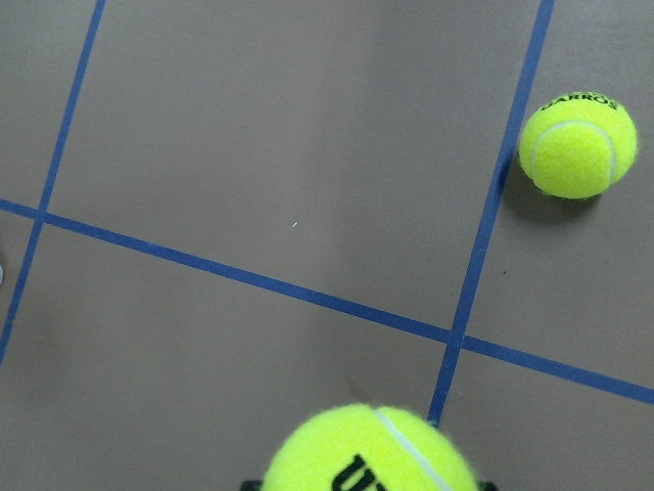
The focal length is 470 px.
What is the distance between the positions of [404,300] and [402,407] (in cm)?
8.1

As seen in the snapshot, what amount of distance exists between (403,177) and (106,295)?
0.927 ft

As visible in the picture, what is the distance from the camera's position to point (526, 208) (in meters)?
0.35

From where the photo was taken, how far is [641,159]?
334mm

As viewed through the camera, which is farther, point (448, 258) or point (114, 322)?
point (114, 322)

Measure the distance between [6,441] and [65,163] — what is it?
26.6 cm

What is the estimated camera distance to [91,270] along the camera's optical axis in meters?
0.43

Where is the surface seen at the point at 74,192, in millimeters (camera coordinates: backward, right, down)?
(-445, -239, -48)

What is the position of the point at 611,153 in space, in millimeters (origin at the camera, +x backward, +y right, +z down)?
(-285, 172, -54)

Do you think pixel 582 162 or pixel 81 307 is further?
pixel 81 307

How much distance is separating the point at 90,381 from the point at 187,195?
0.19m

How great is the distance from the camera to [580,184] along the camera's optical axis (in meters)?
0.30

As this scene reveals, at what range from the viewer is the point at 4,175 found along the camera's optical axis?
467mm

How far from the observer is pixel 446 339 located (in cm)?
35.3

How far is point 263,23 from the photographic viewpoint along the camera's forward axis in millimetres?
414

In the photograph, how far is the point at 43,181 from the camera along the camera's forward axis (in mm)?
455

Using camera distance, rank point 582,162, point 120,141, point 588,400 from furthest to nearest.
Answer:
point 120,141, point 588,400, point 582,162

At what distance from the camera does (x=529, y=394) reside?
0.34 meters

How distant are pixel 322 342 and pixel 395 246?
9.6 cm

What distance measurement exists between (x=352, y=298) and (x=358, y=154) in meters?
0.12

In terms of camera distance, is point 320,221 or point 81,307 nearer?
point 320,221

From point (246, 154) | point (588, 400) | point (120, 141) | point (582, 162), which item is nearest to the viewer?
point (582, 162)

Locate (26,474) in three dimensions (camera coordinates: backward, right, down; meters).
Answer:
(-0.428, -0.275, 0.211)
